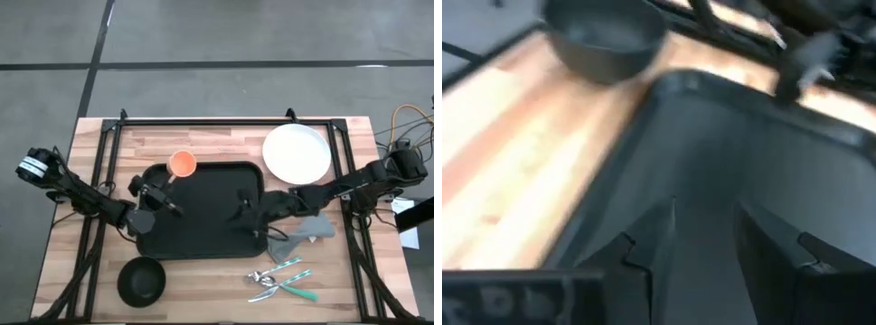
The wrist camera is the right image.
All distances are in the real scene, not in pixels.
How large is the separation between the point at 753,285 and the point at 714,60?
1.439 ft

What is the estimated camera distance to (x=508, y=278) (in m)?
0.037

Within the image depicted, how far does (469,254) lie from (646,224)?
21.0cm

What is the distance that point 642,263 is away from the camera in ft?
0.201

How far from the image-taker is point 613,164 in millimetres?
295

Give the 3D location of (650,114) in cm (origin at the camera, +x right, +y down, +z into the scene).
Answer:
(-1.0, -5.9, 36.1)

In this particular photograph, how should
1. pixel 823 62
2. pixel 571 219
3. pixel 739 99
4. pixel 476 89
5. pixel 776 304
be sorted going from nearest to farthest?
pixel 776 304 → pixel 823 62 → pixel 571 219 → pixel 476 89 → pixel 739 99

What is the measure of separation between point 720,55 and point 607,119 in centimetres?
24.9

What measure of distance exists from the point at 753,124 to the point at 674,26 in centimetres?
24.5

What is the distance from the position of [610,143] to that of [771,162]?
0.189 metres

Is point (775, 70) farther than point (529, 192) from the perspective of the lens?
Yes

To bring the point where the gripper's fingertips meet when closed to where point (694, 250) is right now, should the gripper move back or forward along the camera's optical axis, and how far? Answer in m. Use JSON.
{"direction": "forward", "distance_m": 0.150}

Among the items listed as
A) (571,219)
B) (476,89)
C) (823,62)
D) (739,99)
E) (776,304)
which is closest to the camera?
(776,304)

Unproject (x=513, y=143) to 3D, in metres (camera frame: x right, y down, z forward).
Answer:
(-0.143, -0.019, 0.302)

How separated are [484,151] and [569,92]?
0.385 feet

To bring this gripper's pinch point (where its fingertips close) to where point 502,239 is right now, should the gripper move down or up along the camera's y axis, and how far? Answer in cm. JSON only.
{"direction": "down", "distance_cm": 4.3}

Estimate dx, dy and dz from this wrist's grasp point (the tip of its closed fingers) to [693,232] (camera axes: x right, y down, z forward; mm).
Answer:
(13, 46, 161)

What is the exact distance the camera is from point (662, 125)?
0.354m

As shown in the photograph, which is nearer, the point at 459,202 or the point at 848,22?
the point at 848,22

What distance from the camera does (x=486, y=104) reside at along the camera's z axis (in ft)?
1.075

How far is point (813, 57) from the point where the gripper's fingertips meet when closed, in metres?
0.139

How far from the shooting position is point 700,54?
1.543ft

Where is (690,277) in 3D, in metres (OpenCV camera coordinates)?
(0.026, 0.096, 0.243)

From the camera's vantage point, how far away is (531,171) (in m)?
0.285

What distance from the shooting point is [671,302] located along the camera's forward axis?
0.748 ft

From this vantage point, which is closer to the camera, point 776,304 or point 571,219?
point 776,304

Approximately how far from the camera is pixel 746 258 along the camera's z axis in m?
0.088
